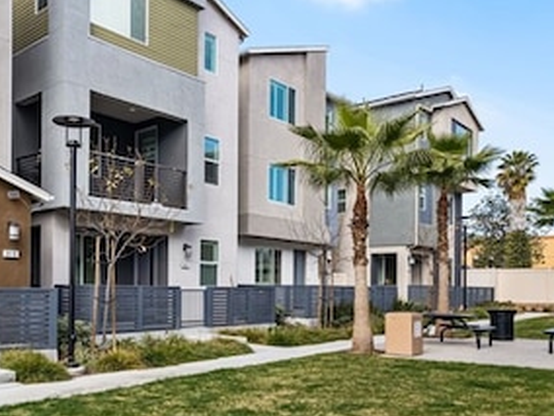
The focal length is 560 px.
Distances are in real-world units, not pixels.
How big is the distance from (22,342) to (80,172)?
534cm

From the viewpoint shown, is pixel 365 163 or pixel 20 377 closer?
pixel 20 377

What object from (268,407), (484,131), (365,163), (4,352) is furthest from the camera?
(484,131)

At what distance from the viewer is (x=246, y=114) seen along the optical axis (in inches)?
896

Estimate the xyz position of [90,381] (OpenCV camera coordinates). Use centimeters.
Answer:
(-339, 314, 955)

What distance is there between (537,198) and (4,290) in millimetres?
27590

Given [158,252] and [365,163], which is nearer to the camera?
[365,163]

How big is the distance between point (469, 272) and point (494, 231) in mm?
9629

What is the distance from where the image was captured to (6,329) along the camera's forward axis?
10401 mm

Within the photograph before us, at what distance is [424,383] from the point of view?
1015 cm

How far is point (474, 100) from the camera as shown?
36655 millimetres

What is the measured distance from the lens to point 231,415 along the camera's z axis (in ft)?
24.3

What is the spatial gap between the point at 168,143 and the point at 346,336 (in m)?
8.54

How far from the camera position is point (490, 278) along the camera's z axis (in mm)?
39630

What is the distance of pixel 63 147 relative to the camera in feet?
47.6

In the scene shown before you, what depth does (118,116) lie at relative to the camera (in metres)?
18.2

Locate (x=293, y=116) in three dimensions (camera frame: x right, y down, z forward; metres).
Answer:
(0.51, -3.68, 24.59)

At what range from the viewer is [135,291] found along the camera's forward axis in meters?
14.6

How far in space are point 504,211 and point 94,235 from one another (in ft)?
132

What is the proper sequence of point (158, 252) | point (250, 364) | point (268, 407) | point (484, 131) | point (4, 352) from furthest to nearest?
point (484, 131), point (158, 252), point (250, 364), point (4, 352), point (268, 407)

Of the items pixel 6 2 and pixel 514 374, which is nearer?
pixel 514 374

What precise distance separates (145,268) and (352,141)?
787 cm

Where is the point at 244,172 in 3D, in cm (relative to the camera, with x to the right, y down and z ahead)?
(-136, -127, 2222)
